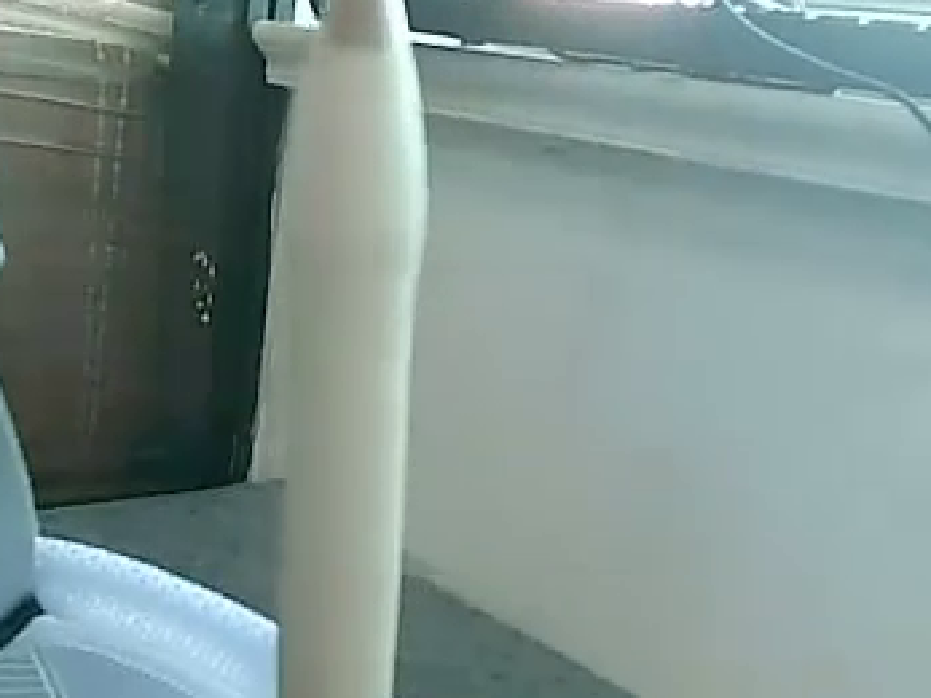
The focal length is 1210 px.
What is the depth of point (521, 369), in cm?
58.4
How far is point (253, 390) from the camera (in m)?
0.744
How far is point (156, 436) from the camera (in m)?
0.738
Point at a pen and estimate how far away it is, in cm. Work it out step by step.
Pixel: (342, 344)
Opposite edges: (283, 490), (403, 498)
Size in pixels = √((403 − 283)² + (498 − 490)²) = 120 px
Physical size ≈ 1.1 cm
Distance = focal length × physical size / size in pixels = 1210 × 1.1 / 120 = 11.1 cm
